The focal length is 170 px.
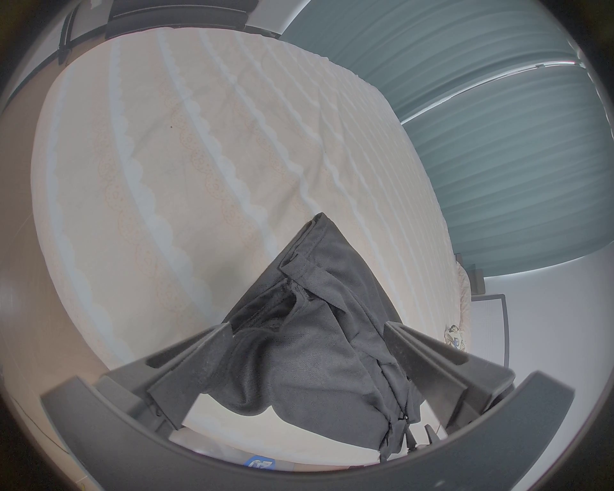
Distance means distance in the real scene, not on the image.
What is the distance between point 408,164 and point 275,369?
817 mm

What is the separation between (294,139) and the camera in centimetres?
20.4

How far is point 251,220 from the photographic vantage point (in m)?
0.148

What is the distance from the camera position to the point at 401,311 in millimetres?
299

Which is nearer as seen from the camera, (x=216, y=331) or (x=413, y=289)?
(x=216, y=331)

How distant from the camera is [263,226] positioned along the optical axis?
154 millimetres

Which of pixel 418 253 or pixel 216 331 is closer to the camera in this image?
pixel 216 331

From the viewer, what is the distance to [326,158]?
9.33 inches

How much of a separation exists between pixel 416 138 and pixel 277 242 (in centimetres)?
158.6

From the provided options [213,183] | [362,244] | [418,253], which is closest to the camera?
[213,183]

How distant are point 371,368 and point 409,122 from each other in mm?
1627

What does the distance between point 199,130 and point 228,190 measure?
2.95 inches

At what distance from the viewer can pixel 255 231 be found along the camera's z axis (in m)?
0.148

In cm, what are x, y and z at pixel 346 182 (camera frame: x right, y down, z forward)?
(6.5, -10.2, 25.6)

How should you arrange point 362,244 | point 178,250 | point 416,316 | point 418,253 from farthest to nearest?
point 418,253, point 416,316, point 362,244, point 178,250

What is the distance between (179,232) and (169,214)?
1.7cm

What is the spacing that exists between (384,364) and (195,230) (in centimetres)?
31.2

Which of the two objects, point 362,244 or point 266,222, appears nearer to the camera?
point 266,222

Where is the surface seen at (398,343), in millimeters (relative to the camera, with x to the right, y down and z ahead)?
(48, 51, 72)

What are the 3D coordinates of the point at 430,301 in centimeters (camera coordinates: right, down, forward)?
(40.8, 18.6, 45.2)

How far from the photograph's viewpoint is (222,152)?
0.140 m

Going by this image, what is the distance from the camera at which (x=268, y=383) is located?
0.347 feet

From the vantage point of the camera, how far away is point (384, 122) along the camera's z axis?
559mm
